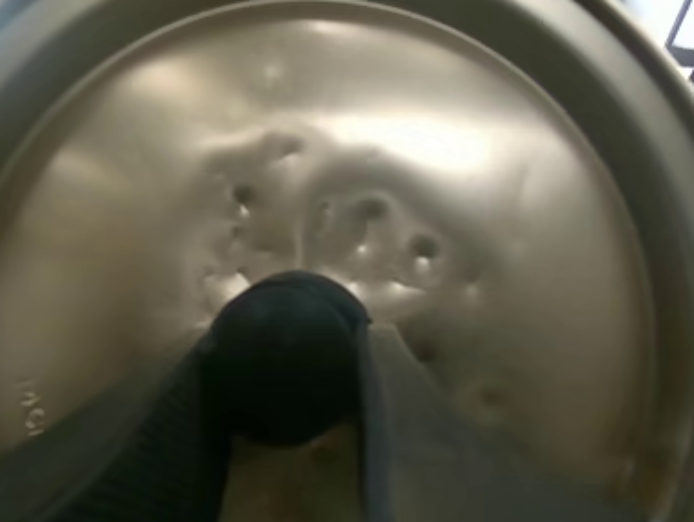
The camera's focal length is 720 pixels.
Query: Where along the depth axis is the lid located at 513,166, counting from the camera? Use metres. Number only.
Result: 0.140
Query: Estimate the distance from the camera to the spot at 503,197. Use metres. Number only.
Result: 0.140
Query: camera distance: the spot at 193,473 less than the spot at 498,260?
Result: Yes
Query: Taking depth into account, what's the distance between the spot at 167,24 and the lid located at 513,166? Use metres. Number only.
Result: 0.075
